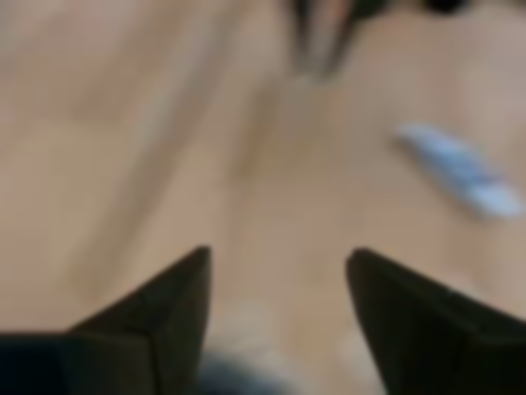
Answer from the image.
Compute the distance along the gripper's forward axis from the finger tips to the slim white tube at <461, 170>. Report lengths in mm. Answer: 164
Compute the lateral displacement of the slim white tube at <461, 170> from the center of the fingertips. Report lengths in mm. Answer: right: 154
